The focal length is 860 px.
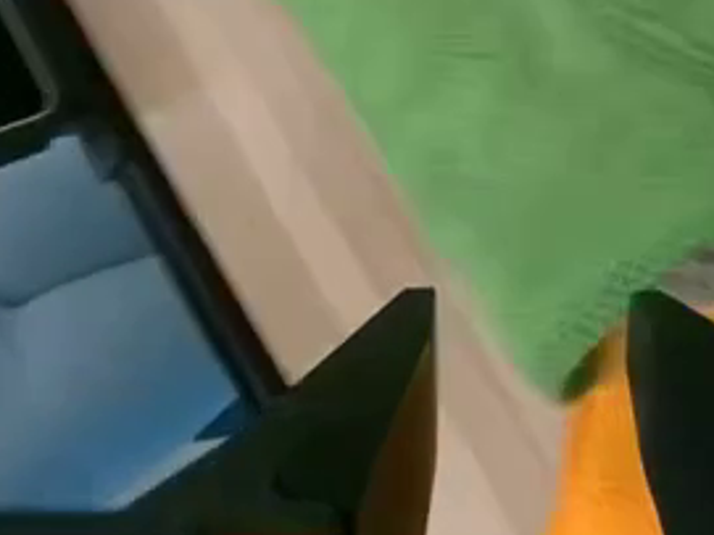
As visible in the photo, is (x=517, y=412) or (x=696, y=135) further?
(x=517, y=412)

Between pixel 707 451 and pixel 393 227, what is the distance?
10.9cm

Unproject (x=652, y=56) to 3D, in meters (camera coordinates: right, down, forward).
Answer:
(0.038, -0.027, 0.105)

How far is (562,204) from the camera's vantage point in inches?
5.05

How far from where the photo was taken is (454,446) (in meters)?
0.203

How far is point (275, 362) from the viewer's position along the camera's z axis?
0.848 feet

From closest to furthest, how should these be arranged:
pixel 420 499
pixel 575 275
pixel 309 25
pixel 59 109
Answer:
pixel 420 499 → pixel 575 275 → pixel 309 25 → pixel 59 109

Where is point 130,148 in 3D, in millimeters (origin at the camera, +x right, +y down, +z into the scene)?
(-66, -36, 264)

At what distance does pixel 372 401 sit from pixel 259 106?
138 millimetres

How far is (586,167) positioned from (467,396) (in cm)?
7.9

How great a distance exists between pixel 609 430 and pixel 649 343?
46mm

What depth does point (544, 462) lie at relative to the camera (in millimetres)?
178

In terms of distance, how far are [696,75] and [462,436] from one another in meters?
0.116

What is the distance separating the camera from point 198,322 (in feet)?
0.920

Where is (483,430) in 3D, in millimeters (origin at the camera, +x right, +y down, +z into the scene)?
(28, 36, 190)

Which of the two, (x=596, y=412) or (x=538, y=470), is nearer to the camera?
(x=596, y=412)

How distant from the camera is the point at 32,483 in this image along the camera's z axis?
65.8 cm

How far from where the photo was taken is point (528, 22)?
0.404 ft

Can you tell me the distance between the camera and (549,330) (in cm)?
13.4

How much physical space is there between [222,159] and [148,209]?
2.11 inches

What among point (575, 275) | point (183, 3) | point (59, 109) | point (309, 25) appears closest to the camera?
point (575, 275)

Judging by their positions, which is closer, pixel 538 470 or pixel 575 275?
pixel 575 275

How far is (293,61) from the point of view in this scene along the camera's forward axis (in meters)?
0.183
